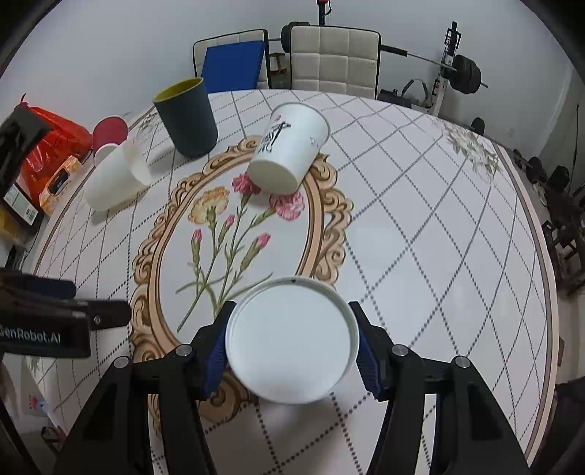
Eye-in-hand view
Q: distance from camera to the white paper cup seen at <291, 340>?
A: Around 8 centimetres.
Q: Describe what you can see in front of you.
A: Your black gripper is holding a white, round-ended object over a pale surface with a diamond grid and a floral design. Two white cups and a dark cup lie or stand farther back, with a shiny red item at the left edge. Behind them are pale cushioned chair backs and a barbell on a stand.
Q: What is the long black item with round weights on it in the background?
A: It is a barbell.
Q: How far back from the lens is point <427, 300>?
A: Around 17 centimetres.
Q: Do you think point <245, 369> or point <426, 339> is closer to the camera?
A: Point <245, 369>.
Q: What is the direct line distance between point <426, 339> and point <427, 300>?
A: Around 3 centimetres.
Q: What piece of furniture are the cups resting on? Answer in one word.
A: Table
